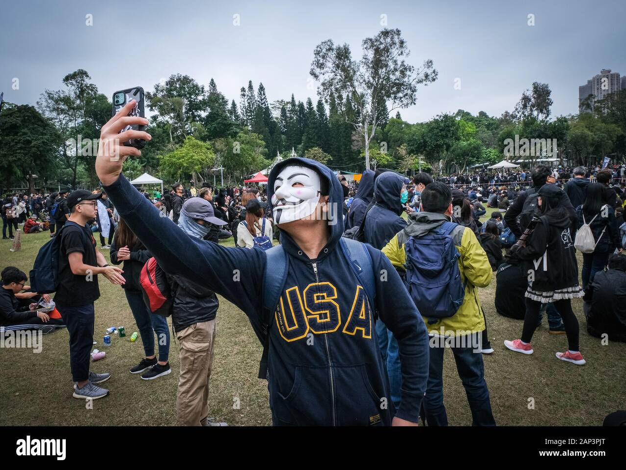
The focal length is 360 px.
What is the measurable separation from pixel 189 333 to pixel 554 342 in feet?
16.0

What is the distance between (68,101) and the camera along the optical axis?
41.4 metres

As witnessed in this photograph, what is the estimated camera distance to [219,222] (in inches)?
142

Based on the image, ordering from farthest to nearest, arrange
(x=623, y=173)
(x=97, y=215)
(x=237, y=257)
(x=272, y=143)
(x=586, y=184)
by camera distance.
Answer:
(x=272, y=143) → (x=623, y=173) → (x=97, y=215) → (x=586, y=184) → (x=237, y=257)

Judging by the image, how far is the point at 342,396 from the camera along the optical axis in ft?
5.15

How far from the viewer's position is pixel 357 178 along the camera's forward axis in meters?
33.0

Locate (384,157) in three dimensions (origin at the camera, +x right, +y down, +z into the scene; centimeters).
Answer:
(1052, -1135, 5272)

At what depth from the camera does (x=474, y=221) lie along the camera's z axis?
6.63 meters

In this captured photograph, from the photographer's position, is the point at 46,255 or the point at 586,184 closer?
the point at 46,255

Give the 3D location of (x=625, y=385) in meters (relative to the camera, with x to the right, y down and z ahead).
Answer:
(3.45, 1.66, 3.98)

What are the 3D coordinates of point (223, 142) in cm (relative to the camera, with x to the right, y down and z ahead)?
(-1138, -1172, 4537)

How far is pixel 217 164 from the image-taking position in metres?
44.8

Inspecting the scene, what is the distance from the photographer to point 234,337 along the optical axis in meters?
5.72

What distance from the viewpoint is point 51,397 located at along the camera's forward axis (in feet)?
13.9

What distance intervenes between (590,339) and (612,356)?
0.49 m

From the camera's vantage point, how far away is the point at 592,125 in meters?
48.0

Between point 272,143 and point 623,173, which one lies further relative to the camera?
point 272,143

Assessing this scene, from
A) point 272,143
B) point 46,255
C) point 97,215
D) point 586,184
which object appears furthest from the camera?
point 272,143

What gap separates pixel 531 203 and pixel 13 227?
25159mm

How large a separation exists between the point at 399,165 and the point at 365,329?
59.0 metres

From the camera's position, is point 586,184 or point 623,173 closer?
point 586,184

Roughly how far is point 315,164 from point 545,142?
44065 mm

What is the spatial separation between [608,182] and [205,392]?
7.08 meters
